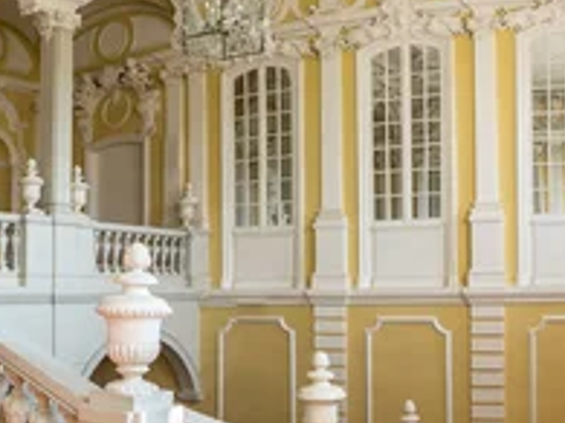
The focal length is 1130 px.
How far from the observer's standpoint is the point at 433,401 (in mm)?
12602

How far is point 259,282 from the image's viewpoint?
13.2 metres

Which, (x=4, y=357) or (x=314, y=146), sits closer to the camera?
(x=4, y=357)

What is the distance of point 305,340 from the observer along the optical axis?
1299cm

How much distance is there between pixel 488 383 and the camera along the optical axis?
12460mm

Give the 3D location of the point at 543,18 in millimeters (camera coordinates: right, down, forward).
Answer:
(2694, -2035, 12552)

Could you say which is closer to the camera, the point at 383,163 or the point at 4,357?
the point at 4,357

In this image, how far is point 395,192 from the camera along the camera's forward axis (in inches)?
508

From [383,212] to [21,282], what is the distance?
4.45m

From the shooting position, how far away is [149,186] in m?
14.4

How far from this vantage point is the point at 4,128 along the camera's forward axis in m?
15.9

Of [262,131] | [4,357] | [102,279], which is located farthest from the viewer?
[262,131]

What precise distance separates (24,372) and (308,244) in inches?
301

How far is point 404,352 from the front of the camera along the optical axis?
12.7 m

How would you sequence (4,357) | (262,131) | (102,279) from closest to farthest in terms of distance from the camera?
(4,357) → (102,279) → (262,131)

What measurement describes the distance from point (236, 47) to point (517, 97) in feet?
21.7

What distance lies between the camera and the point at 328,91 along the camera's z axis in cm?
1296

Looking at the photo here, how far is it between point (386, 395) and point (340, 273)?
4.64 ft

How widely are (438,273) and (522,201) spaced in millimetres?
1156

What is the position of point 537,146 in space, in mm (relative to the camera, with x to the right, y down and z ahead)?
(2658, -695, 12656)

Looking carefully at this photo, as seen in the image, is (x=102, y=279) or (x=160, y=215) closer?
(x=102, y=279)

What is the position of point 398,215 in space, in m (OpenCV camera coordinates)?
(1.24, 0.05, 12.88)

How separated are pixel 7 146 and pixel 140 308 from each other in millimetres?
11625
